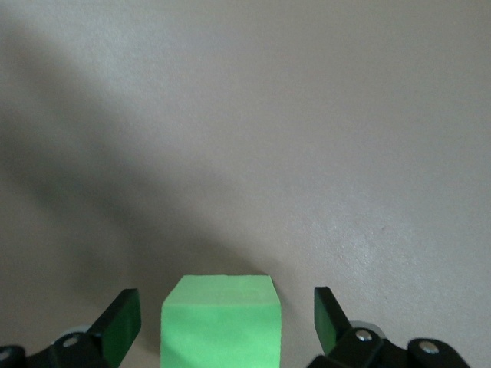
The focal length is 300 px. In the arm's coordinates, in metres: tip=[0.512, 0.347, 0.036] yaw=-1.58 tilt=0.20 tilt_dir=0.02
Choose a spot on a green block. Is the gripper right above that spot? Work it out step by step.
Green block: at (222, 323)
Where the gripper would land: (227, 293)
Offset right in the image ≈ -0.002 m
Offset up in the image ≈ -0.010 m
Image right, in the arm's axes = (cos(yaw), sin(yaw)) = (cos(-1.58), sin(-1.58)) = (-0.009, -1.000)
Image up, in the arm's axes = (-sin(yaw), cos(yaw)) = (1.000, -0.009)
Move = offset right · image right + offset up · image up = -0.002 · (-0.009, -1.000) + (-0.010) · (1.000, -0.009) = (-0.010, 0.002) m
Target = tip + move = (0.512, 0.347) + (-0.010, 0.002) = (0.502, 0.349) m
Distance to move = √((-0.010)² + 0.002²) = 0.010 m
Lined up (within 0.02 m)? 0.010 < 0.02, so yes
